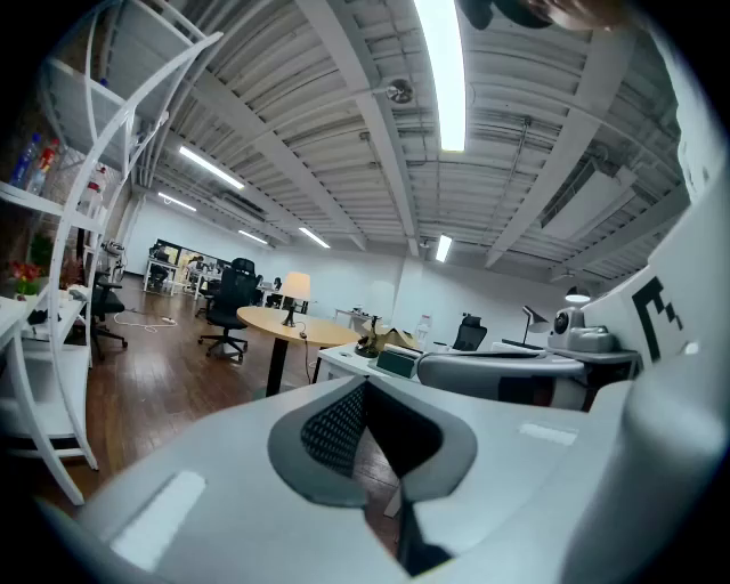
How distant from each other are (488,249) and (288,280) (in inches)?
175.86

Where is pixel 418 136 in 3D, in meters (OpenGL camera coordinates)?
(0.626, 1.750, -1.528)

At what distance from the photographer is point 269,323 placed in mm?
999

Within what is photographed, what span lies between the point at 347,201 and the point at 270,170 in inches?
64.26

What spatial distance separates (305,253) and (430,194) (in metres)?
4.596

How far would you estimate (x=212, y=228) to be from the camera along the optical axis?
415.3 centimetres

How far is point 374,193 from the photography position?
9.444 feet

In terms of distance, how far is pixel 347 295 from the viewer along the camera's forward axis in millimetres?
5097

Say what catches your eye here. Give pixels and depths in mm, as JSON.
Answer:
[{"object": "lamp", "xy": [298, 289], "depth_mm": 1045}]

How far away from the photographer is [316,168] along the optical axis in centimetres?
247.3

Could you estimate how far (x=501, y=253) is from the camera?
3.035 metres

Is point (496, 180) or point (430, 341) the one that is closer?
point (496, 180)

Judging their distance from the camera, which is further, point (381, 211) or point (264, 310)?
point (381, 211)

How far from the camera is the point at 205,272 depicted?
382.1 centimetres

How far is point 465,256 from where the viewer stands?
163.30 inches

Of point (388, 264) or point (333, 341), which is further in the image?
point (388, 264)

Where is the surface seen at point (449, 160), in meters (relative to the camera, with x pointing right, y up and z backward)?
(1.091, 1.624, -1.726)

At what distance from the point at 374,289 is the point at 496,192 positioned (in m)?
2.558
